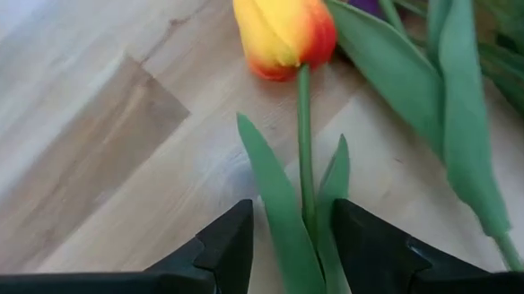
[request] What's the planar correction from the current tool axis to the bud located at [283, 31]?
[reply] Left: 0.005 m, up: 0.064 m.
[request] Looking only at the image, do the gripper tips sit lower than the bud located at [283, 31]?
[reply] Yes.
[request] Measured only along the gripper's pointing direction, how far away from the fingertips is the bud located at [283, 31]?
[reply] 0.009 m.
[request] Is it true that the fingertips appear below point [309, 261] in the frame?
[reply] No.
